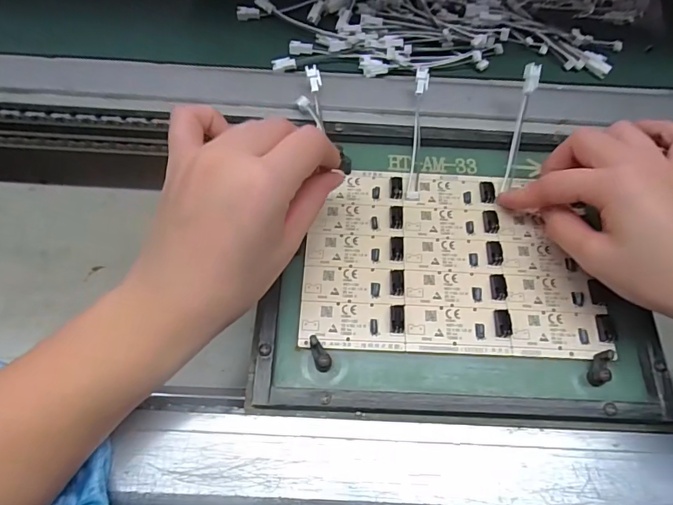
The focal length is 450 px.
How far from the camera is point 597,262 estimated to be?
0.804ft

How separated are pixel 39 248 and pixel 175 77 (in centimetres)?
28.6

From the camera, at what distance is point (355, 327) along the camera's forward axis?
0.28 meters

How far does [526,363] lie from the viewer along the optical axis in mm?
267

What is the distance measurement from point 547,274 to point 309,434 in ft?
0.59

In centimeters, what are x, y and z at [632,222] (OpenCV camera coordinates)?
(15.4, -1.6, 22.9)

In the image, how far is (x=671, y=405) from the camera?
24.7 cm

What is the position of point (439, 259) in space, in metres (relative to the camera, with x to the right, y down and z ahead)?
(0.069, 0.005, 0.296)

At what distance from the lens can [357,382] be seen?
26.1cm

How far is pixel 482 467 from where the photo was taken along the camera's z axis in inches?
9.26

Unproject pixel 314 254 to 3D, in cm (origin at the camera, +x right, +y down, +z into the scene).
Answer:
(-1.4, 0.1, 29.7)

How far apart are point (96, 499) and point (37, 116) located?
0.28m

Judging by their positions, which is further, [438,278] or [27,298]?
[27,298]

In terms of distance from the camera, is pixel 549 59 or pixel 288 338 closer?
pixel 288 338

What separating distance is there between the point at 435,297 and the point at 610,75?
251 mm

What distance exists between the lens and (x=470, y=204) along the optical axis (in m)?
0.31

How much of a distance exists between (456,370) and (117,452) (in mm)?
191

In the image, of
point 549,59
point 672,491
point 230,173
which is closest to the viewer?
point 230,173

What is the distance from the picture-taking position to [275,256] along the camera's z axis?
0.23 meters

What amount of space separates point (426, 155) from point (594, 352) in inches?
6.77

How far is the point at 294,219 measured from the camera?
9.39 inches

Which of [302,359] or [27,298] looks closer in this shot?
[302,359]

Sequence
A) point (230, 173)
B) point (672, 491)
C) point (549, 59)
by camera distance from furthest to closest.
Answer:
1. point (549, 59)
2. point (672, 491)
3. point (230, 173)
